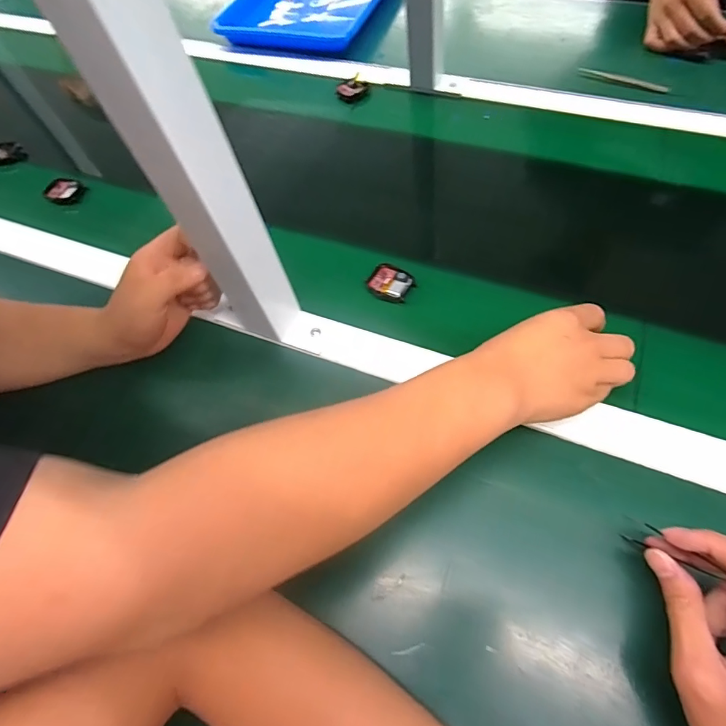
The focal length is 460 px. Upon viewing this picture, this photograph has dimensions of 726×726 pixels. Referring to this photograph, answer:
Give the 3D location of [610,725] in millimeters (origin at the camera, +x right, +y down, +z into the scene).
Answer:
(151, 217, 286)

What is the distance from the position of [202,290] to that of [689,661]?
16.59 inches

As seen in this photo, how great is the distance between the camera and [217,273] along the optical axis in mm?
371

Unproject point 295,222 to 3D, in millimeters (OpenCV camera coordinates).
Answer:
(-103, -226, 705)

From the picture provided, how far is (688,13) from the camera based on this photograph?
541mm

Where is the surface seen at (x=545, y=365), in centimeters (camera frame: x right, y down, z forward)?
(12.7, 0.0, 30.6)

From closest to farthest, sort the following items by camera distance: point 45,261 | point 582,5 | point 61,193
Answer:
point 45,261, point 61,193, point 582,5

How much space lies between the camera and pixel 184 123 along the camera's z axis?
258mm

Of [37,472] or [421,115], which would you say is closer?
[37,472]

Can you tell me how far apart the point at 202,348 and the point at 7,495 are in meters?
0.277

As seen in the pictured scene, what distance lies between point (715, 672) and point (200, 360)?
0.441 meters

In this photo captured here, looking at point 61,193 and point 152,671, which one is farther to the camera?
point 61,193

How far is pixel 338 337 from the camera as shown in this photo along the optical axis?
0.441 metres

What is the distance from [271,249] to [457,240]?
0.596 m

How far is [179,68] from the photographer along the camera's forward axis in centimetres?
23.9

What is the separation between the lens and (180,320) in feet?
1.444

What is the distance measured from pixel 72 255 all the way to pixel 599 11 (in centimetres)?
84.4

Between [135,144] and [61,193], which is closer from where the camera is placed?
[135,144]

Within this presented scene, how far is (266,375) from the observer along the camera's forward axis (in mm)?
467

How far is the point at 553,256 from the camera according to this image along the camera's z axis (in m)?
0.957

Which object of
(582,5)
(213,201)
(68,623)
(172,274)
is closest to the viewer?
(68,623)

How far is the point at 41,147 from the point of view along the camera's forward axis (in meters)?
1.088

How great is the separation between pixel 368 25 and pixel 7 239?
0.627m
